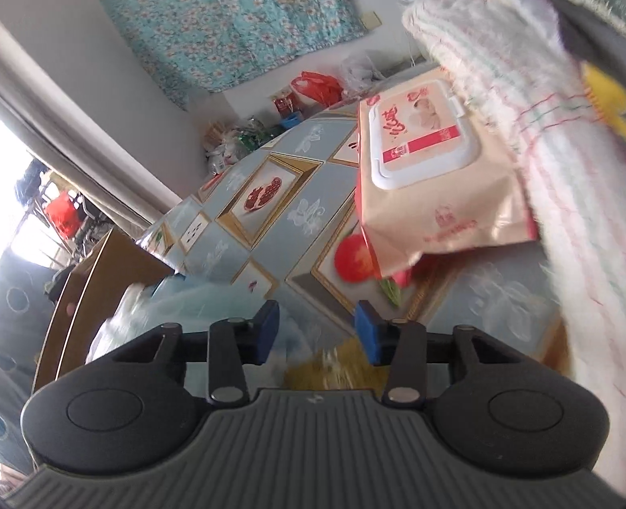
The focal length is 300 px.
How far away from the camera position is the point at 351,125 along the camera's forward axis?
1.215 ft

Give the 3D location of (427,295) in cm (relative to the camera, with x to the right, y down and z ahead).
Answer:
(7.7, 2.8, 19.1)

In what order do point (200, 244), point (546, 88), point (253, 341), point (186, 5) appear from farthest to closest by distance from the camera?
point (186, 5) → point (200, 244) → point (546, 88) → point (253, 341)

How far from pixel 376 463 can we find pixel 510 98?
0.201 m

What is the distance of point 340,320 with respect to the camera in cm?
22.3

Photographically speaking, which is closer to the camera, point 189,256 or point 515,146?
point 515,146

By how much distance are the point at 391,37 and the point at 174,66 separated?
1.249 metres

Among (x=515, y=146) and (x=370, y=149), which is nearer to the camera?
(x=515, y=146)

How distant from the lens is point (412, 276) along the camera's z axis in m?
0.207

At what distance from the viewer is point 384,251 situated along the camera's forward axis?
0.192m

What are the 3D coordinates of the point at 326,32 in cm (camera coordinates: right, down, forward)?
(6.7, -111.8, 121.7)

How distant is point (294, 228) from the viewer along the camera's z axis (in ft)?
1.042

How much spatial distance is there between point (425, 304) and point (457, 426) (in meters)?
0.149

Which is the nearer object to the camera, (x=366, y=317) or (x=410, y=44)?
(x=366, y=317)

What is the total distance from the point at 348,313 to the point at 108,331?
19.3 cm

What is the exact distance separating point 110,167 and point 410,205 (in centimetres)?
172.9

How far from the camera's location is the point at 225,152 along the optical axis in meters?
1.678

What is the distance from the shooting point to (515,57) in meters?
0.148

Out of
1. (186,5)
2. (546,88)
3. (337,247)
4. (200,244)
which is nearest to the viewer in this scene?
(546,88)

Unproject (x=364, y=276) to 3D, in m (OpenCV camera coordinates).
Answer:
(0.040, 0.017, 0.233)

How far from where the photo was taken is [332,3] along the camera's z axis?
1072 millimetres

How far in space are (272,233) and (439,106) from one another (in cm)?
22.0

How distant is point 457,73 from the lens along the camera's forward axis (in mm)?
186
